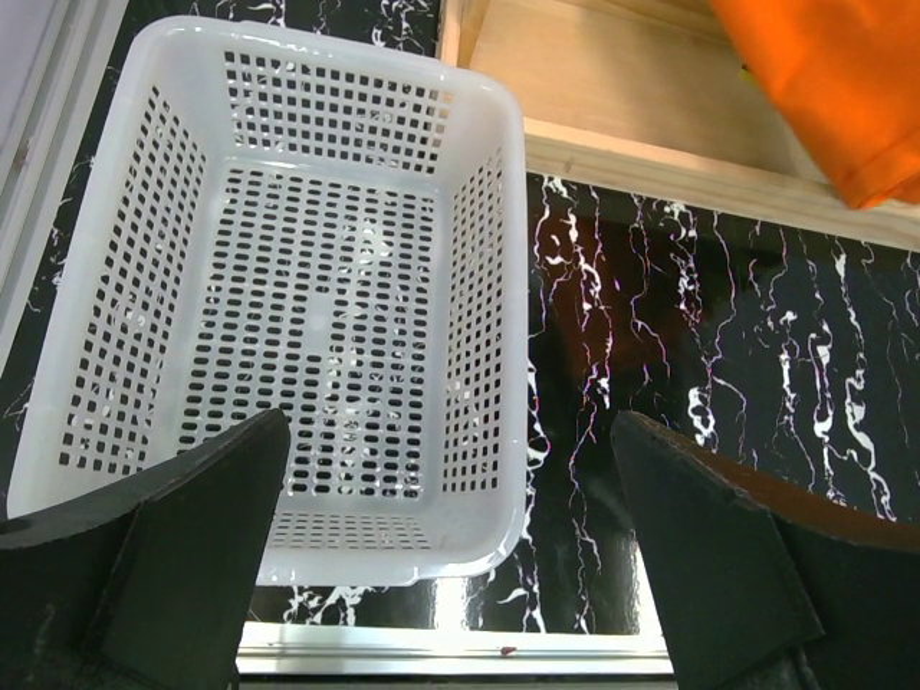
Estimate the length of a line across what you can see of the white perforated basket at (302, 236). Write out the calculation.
True size ~ 26.7 cm
Opposite edges: (69, 254), (526, 365)
Apparent size = sqrt((526 - 69)**2 + (365 - 254)**2) = 470 px
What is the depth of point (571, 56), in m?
0.574
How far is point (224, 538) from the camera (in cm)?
10.7
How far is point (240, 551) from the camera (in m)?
0.115
